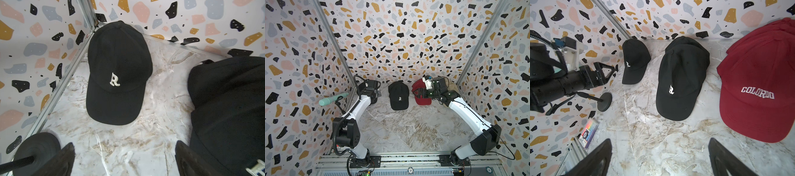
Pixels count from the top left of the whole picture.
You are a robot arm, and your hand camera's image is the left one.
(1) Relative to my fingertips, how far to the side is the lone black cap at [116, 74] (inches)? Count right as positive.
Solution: -0.7
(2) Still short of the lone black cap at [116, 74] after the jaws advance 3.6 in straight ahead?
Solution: yes
